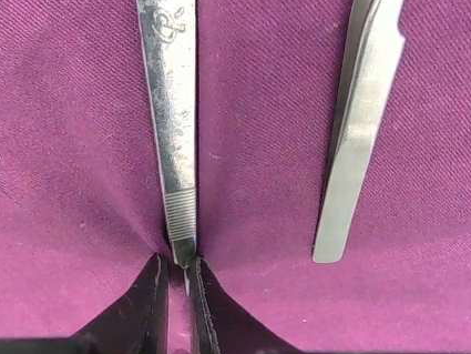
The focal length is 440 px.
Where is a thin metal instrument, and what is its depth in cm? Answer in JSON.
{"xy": [375, 40], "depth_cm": 8.7}
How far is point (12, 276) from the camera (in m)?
0.153
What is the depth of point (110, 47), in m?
0.091
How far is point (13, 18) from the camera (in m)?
0.086
